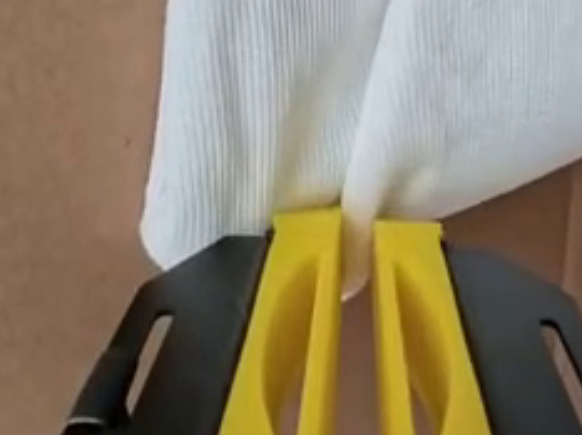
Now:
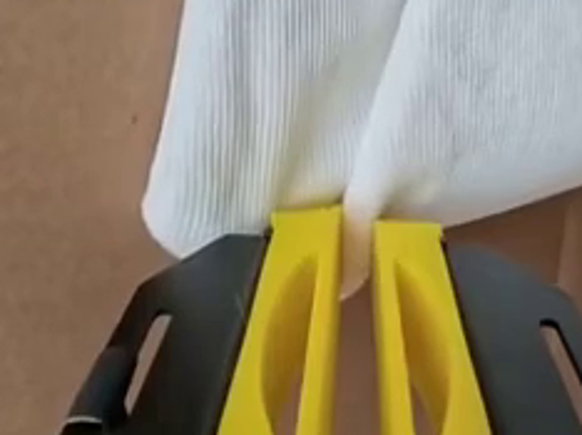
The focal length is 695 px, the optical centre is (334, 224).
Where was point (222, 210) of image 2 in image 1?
[221, 222]
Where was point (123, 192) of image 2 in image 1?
[121, 218]
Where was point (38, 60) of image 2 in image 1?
[21, 97]
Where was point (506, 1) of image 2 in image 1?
out of view
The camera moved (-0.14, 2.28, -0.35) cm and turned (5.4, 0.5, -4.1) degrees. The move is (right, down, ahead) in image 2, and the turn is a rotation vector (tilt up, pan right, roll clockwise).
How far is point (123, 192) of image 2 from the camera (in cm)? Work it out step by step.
Same point in image 1: (121, 218)
Lens distortion: too large to triangulate
Estimated depth ≈ 21.6 cm
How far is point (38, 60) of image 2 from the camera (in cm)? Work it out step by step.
Same point in image 1: (21, 97)
Lens distortion: too large to triangulate
Estimated depth ≈ 18.8 cm
